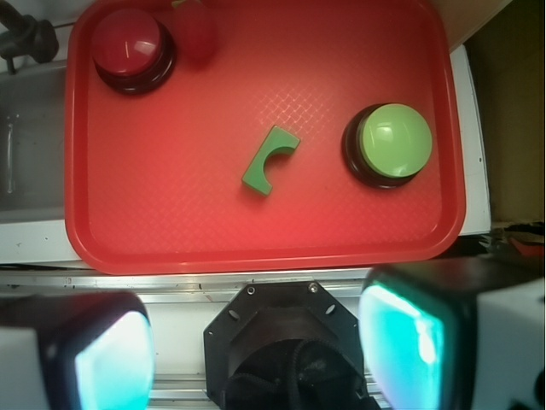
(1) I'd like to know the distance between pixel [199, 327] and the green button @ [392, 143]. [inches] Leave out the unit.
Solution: 10.0
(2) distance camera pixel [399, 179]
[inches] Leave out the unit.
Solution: 10.5
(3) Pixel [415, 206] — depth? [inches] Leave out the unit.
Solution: 11.2
